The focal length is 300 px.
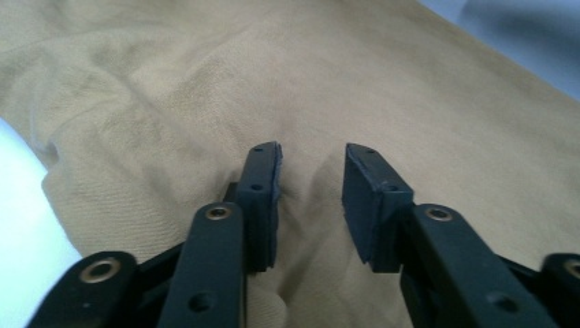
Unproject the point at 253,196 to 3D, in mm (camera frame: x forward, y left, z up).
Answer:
(82, 10, -9)

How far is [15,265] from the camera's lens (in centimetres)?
11.0

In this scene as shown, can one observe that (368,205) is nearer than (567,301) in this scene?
No

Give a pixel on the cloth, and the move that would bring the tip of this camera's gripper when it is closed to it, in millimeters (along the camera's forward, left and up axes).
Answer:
(205, 82), offset (59, 58, 49)

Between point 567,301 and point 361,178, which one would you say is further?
point 361,178

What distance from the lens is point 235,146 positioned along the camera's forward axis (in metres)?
0.15

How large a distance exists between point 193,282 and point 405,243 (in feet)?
0.17

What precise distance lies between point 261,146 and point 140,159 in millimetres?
56

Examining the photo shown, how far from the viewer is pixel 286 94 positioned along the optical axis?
0.580 feet

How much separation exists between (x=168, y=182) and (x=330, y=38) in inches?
5.59

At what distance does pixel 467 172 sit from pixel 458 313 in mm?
106

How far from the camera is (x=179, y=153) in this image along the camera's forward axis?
142 mm

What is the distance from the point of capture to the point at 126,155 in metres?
0.13

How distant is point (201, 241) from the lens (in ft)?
0.21

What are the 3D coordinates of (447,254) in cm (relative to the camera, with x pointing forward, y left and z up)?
(6.0, -3.2, -1.8)

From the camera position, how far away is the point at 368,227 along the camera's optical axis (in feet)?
0.27

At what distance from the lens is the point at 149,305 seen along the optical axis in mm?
60

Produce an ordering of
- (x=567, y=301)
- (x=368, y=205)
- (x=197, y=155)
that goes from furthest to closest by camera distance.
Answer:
(x=197, y=155) > (x=368, y=205) > (x=567, y=301)
